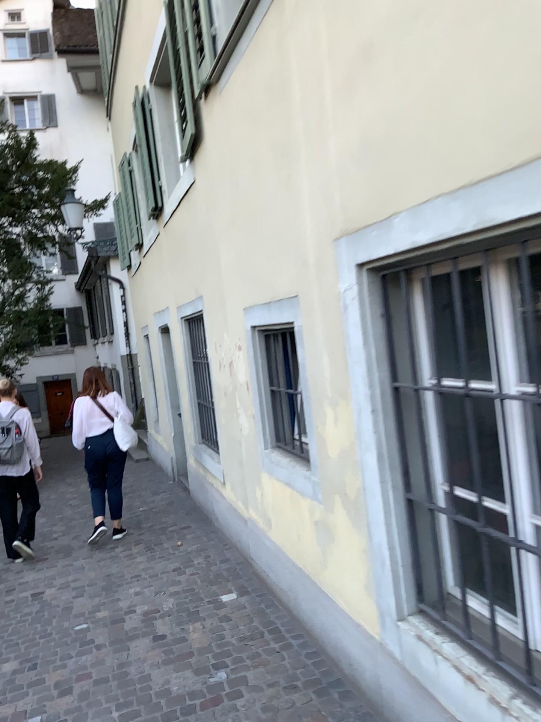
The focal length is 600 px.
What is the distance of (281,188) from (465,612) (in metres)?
1.97

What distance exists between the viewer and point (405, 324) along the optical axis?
224 centimetres

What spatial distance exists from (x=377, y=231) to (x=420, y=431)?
2.49 ft

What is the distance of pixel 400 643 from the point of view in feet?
7.40

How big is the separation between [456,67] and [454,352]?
0.93m

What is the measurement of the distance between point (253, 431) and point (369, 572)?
1715 mm

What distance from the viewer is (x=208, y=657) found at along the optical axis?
314 centimetres

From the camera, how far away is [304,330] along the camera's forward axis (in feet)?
9.24

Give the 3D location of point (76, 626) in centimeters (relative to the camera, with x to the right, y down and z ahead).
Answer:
(-122, 172, 379)

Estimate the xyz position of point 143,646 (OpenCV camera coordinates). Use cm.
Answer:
(-71, 165, 338)

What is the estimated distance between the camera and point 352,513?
8.32ft

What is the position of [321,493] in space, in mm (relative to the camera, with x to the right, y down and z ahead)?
(251, 678, 2896)

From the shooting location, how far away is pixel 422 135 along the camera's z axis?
5.60 feet

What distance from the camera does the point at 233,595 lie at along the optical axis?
155 inches

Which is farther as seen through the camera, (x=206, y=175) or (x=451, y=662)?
(x=206, y=175)

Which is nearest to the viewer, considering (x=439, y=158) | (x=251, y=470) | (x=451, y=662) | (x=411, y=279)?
(x=439, y=158)

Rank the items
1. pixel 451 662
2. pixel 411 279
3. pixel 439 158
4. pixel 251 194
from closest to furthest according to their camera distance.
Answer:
pixel 439 158 < pixel 451 662 < pixel 411 279 < pixel 251 194

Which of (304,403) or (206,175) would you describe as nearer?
(304,403)

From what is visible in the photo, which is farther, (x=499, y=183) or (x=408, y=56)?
(x=408, y=56)

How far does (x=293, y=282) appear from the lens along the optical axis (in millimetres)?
2895

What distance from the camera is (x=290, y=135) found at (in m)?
2.71

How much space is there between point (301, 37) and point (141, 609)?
3429 mm

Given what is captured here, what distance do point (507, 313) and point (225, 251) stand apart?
2558 millimetres
